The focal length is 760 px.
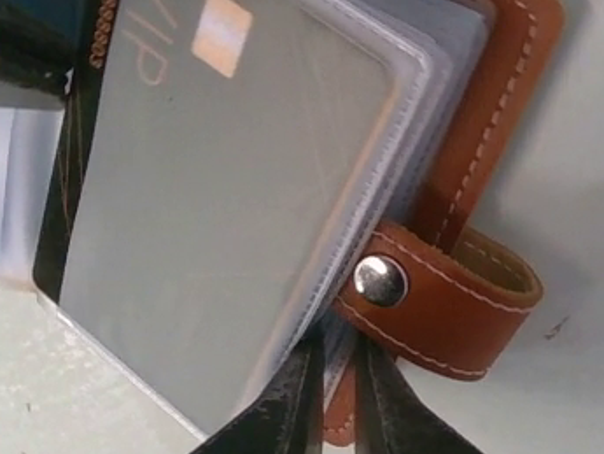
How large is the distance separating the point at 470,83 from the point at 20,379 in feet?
0.47

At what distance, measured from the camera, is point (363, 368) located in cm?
12.7

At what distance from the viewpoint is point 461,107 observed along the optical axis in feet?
0.39

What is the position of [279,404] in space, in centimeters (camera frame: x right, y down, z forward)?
(-0.3, 2.5, 10.5)

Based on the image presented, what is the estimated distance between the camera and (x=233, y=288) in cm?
13.4

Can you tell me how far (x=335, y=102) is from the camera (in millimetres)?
112

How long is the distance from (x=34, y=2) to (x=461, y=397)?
0.361 ft

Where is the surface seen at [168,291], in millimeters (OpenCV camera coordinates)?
(-24, 12, 141)

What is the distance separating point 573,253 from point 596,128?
22 mm

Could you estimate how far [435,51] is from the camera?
10.5 cm

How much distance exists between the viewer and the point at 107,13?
125mm

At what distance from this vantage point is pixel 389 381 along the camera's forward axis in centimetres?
11.5

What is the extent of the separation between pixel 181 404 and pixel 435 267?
0.06 m

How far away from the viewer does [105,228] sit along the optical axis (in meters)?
0.14

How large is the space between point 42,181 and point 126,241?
26 mm

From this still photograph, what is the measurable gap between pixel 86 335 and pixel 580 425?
0.10 meters

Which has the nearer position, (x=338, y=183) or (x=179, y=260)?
(x=338, y=183)

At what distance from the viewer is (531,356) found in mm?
138

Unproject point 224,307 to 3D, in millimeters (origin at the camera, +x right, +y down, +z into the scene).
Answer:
(-14, 15, 136)

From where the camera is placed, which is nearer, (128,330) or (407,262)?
(407,262)
